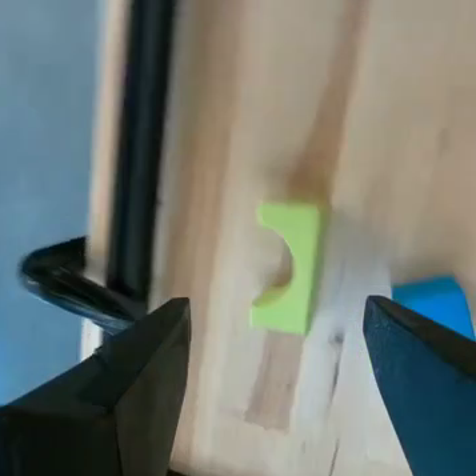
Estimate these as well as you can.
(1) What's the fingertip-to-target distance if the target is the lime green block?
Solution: approximately 9.6 cm
